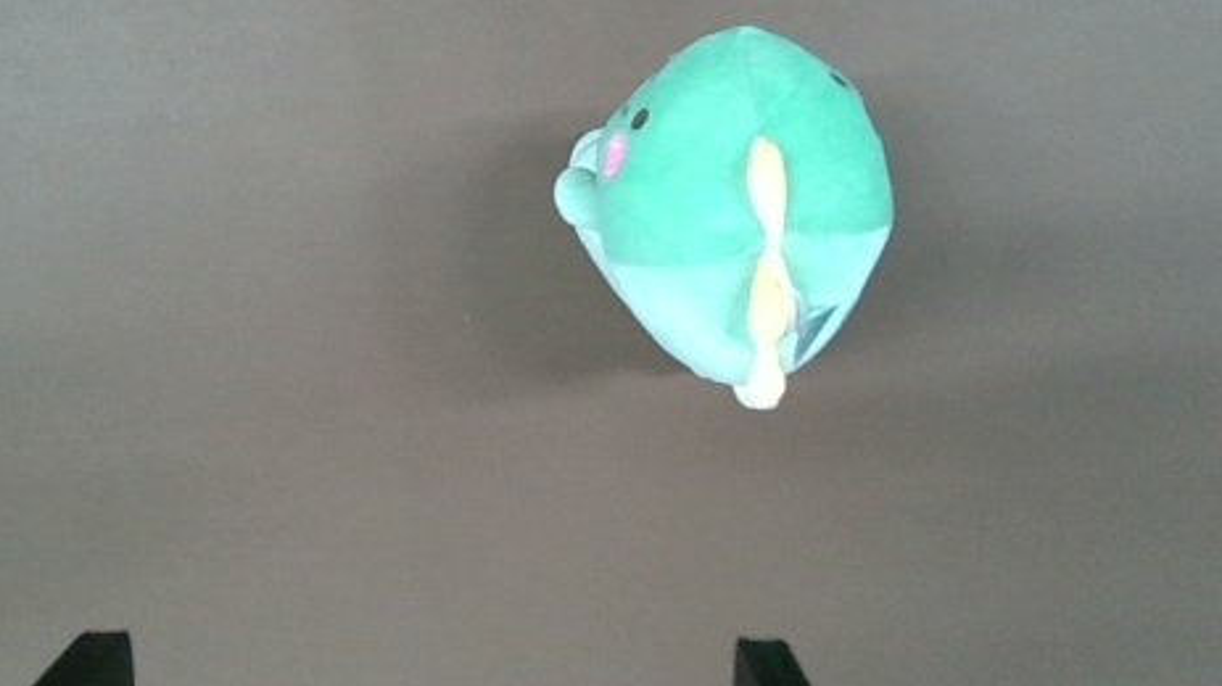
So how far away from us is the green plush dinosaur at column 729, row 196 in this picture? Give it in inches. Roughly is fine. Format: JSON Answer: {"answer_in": 13}
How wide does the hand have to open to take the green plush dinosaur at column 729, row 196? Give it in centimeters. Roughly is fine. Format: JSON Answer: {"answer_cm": 11}
